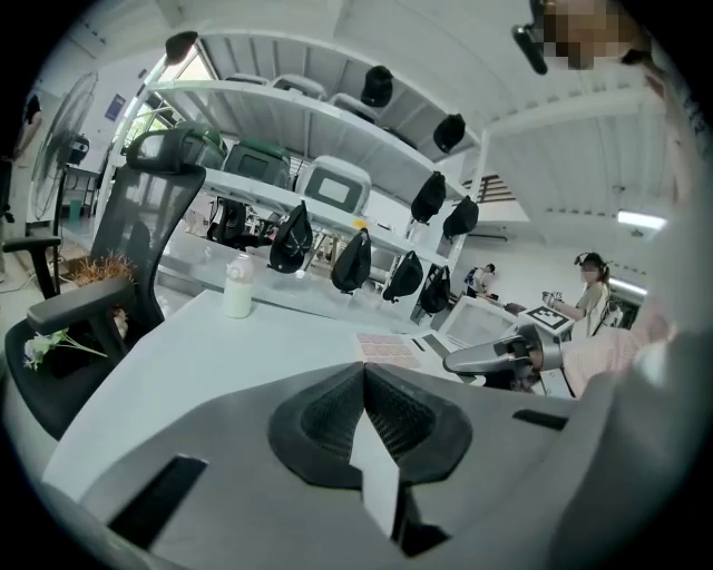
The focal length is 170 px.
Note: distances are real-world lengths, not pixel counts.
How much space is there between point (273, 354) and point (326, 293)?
0.618 metres

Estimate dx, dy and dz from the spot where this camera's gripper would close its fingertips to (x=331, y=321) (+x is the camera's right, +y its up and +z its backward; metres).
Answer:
(-0.101, -0.067, -0.434)

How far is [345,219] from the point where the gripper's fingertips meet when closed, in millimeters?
611

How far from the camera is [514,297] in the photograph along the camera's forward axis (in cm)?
304.6

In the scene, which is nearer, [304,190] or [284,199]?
[284,199]

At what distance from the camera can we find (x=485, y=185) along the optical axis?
3.335 m

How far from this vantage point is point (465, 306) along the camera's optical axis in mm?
881

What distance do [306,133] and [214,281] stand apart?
0.843 m

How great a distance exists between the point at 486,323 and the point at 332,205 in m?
1.063

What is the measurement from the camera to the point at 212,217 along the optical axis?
1.132 meters

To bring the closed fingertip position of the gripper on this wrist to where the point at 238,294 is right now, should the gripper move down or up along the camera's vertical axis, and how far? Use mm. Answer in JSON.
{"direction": "up", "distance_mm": 32}

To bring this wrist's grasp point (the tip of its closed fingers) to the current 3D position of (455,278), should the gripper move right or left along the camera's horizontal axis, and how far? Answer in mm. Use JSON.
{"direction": "right", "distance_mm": 2692}

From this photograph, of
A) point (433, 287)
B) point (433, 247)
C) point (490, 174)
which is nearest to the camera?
point (433, 287)

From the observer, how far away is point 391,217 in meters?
3.753

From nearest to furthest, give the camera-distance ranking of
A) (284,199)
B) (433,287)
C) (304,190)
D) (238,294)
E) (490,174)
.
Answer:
1. (238,294)
2. (284,199)
3. (304,190)
4. (433,287)
5. (490,174)

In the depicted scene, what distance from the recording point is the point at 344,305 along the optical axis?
820mm

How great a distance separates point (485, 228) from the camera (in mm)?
3723

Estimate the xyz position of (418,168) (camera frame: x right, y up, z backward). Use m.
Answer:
(0.290, 0.578, -0.714)

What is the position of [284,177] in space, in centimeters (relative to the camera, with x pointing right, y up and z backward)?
(-34.7, 49.8, -66.4)

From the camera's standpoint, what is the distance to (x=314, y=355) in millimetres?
346

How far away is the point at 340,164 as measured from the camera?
2.089 ft

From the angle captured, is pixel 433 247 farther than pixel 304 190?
Yes

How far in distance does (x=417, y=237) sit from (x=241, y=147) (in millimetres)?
1292

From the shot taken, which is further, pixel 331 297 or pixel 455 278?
pixel 455 278

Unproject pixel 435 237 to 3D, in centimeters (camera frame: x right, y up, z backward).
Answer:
(64.3, 40.5, -134.1)

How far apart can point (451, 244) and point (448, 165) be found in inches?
33.68

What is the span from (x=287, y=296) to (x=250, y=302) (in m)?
0.282
